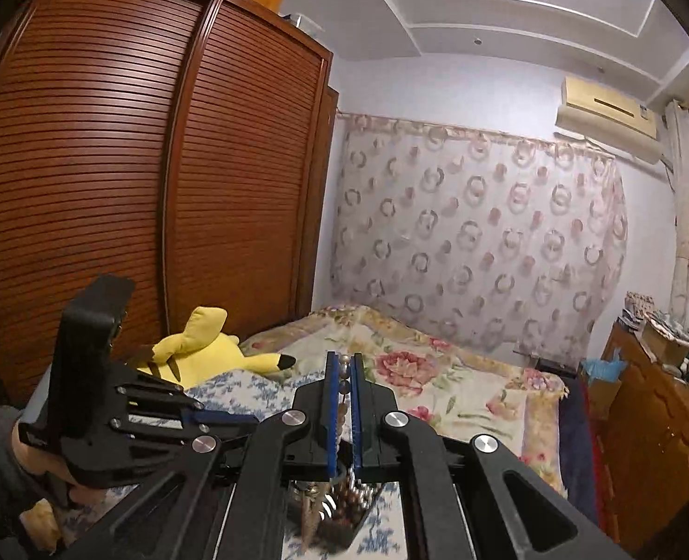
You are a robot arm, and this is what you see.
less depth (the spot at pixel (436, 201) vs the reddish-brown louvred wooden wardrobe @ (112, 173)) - The reddish-brown louvred wooden wardrobe @ (112, 173)
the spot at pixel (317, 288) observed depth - 2.6 m
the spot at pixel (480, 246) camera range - 1.9 m
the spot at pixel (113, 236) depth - 0.6 m
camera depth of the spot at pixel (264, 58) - 0.9 m
